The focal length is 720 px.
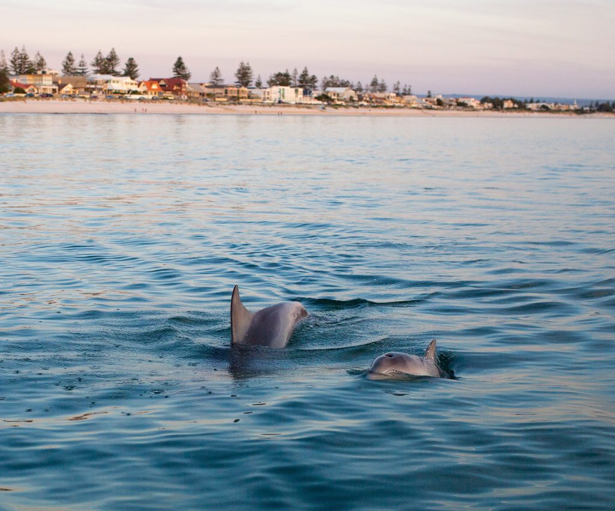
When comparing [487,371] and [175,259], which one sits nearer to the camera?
[487,371]

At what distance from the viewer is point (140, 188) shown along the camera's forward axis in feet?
97.8

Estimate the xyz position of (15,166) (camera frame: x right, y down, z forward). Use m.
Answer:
(-14.80, -4.50, 36.72)

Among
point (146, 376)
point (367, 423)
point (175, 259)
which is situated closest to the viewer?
point (367, 423)

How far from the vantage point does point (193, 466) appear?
6.63 metres

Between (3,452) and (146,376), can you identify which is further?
(146,376)

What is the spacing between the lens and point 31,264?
15.8 m

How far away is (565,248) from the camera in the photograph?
17750mm

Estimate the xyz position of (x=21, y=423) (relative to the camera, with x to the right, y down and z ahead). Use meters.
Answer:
(-3.00, 1.76, 7.57)

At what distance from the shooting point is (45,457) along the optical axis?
6.79 meters

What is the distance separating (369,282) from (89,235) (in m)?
8.67

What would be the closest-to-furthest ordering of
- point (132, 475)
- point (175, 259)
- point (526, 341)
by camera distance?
point (132, 475), point (526, 341), point (175, 259)

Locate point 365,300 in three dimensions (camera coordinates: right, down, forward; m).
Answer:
(1.05, 0.82, 13.09)

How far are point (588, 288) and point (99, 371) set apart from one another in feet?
30.6

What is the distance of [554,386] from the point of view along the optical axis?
29.4 feet

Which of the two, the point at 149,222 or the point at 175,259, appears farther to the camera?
the point at 149,222

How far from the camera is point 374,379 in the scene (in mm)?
8969

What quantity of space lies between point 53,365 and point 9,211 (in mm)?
15342

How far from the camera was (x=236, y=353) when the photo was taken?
970cm

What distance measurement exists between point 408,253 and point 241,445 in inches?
429

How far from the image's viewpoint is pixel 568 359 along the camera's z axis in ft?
33.0

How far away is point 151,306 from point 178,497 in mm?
6779

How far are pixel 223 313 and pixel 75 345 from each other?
2.70m
